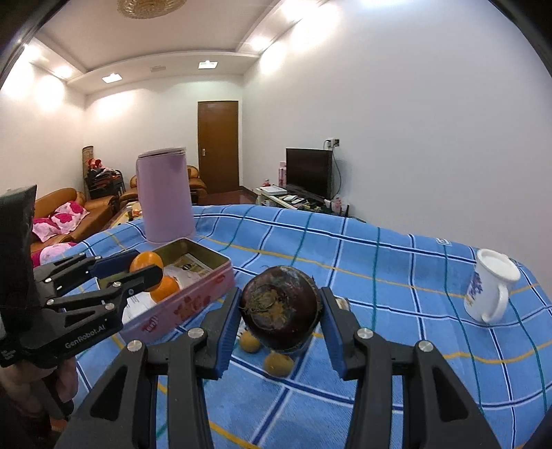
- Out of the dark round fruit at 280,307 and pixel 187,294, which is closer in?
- The dark round fruit at 280,307.
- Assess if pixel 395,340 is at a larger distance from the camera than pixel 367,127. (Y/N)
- N.
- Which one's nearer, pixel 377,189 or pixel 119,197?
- Pixel 377,189.
